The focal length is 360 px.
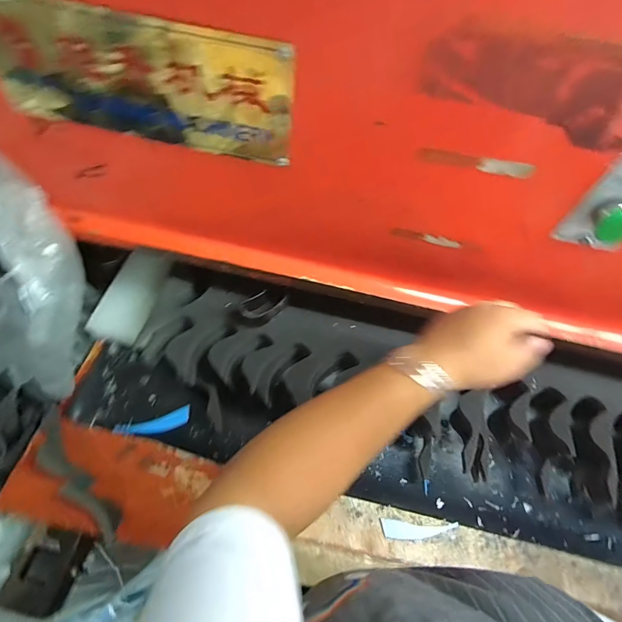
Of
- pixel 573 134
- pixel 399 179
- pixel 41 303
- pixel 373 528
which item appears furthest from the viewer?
pixel 373 528

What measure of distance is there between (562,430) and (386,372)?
30.6 centimetres

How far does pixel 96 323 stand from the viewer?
0.553m

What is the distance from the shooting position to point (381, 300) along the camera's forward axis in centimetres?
46.4

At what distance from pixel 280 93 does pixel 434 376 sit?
0.873ft

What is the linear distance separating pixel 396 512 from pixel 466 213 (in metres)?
0.376

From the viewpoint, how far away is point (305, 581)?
15.18 inches

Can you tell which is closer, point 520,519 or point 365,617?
point 365,617

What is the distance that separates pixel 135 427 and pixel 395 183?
0.458m

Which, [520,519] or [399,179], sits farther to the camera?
[520,519]

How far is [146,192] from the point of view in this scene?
0.417m

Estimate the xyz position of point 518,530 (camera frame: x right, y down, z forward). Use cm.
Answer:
(26.7, 28.2, 45.8)

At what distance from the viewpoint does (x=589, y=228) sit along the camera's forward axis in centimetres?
33.8

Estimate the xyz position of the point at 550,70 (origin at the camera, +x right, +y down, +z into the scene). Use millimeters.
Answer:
(162, -163, 245)

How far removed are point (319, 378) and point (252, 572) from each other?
0.929 ft

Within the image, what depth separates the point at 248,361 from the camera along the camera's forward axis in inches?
18.87

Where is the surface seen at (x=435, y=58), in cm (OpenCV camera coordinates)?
(8.7, -17.6, 25.3)

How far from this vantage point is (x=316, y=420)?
12.13 inches

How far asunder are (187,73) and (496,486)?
0.608 metres

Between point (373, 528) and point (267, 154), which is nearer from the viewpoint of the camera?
point (267, 154)

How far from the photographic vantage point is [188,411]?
20.54 inches

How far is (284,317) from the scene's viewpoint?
510 millimetres

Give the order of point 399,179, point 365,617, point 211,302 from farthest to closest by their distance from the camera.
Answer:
point 211,302 > point 399,179 > point 365,617
